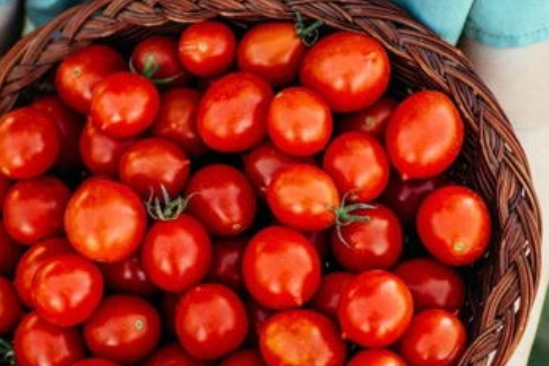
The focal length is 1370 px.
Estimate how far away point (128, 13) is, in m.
0.622
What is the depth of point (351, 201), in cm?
60.1
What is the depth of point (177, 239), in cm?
59.0
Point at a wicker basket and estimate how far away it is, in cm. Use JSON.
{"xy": [175, 10], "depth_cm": 61.9}
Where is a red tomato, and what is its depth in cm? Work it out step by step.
Position in the image: (347, 71)
Endpoints: (302, 65), (390, 76)
Apparent span = √((390 - 302)² + (76 - 65)²) = 89 px
True span ≈ 3.9 cm
Distance = focal length · true span / apparent span = 1370 · 3.9 / 89 = 60.0 cm
